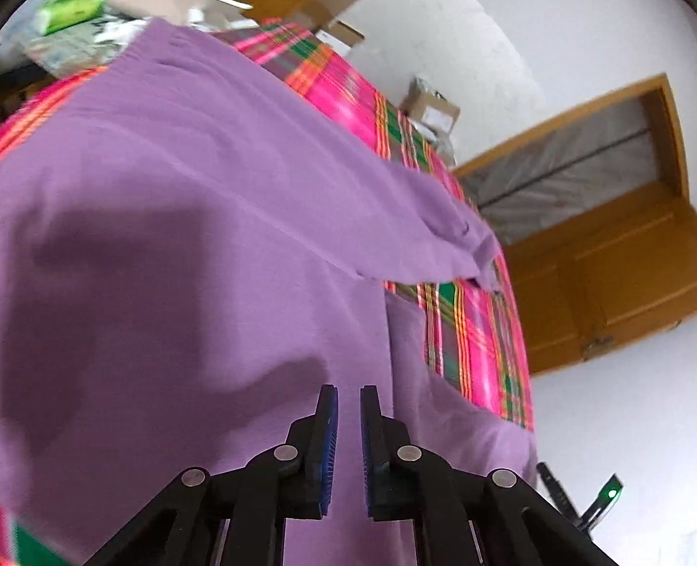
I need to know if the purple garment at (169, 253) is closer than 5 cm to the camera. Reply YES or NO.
NO
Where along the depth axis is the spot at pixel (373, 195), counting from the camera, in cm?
Approximately 28.2 cm
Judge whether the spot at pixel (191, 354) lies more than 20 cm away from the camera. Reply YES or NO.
NO
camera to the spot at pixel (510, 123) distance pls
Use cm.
Approximately 116.3 cm
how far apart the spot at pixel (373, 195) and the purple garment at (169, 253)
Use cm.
Approximately 20.6 cm
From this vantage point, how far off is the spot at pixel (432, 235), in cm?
Approximately 32.5 cm
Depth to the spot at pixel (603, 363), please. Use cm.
Approximately 115.2 cm
